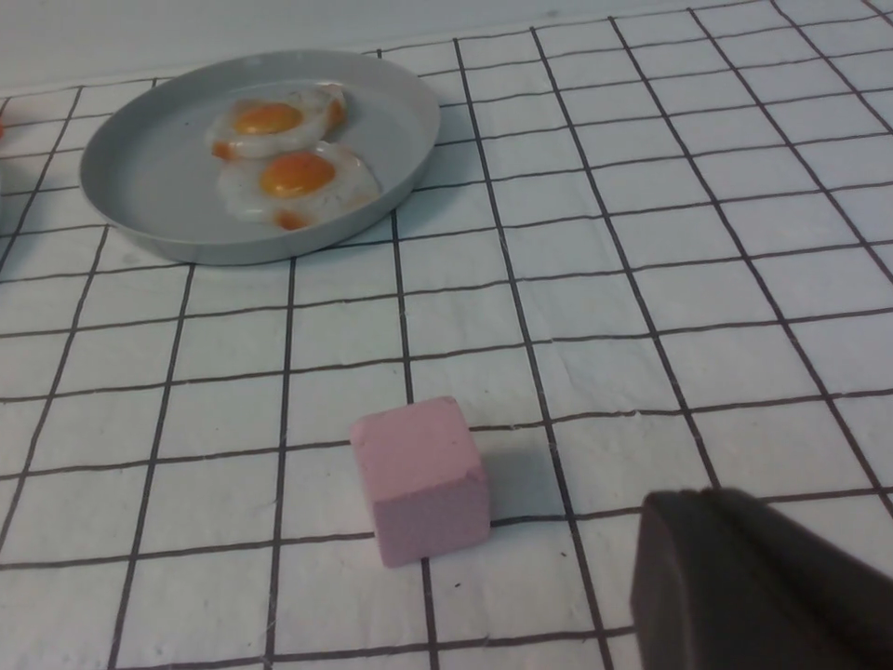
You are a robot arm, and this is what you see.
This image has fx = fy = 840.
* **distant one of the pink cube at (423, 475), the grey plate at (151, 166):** The grey plate.
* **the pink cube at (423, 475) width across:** 0.035 meters.
